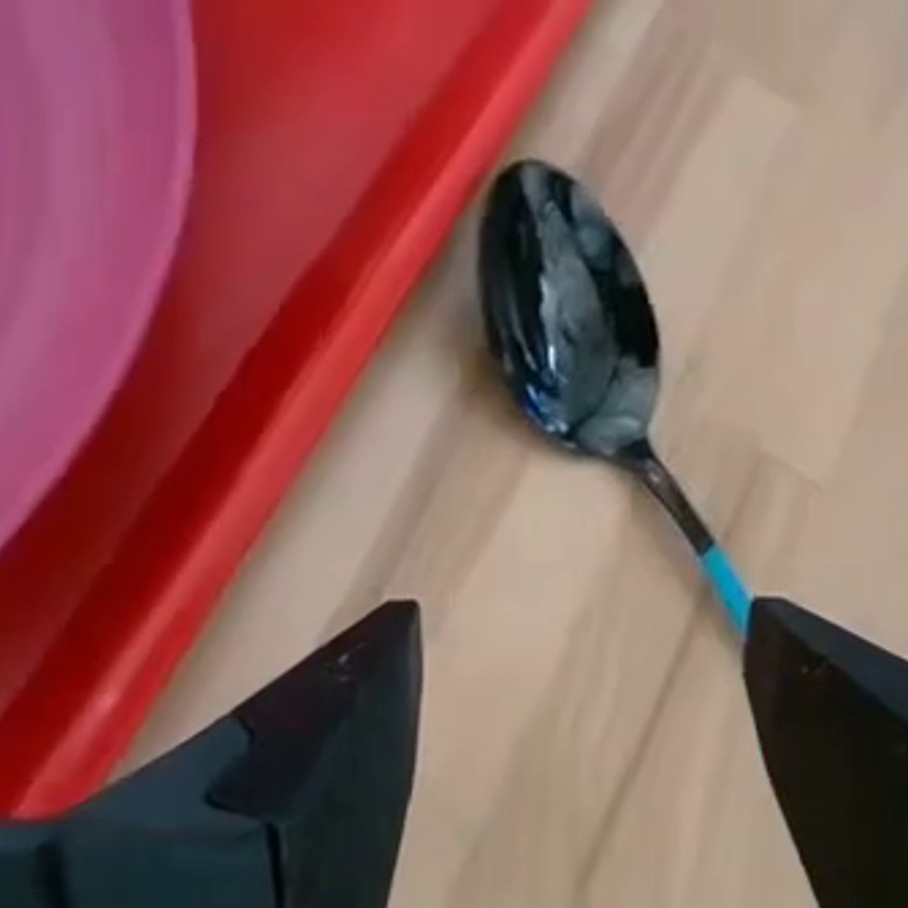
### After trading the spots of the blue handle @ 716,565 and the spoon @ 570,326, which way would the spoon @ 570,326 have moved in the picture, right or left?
Right

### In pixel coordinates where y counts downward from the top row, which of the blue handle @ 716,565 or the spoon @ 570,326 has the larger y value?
The blue handle

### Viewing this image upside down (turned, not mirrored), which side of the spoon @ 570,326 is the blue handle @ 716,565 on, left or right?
Left

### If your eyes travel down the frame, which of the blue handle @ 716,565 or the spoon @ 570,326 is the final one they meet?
The blue handle

